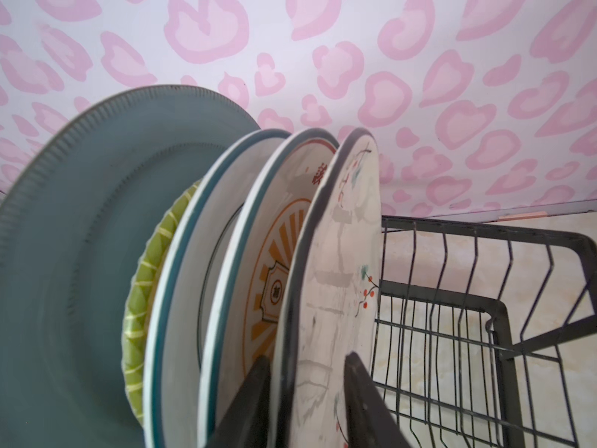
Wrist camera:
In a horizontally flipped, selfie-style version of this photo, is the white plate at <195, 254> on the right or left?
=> right
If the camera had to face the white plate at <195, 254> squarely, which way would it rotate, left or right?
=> left
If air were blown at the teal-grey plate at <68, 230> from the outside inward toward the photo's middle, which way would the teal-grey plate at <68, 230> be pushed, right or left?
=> right
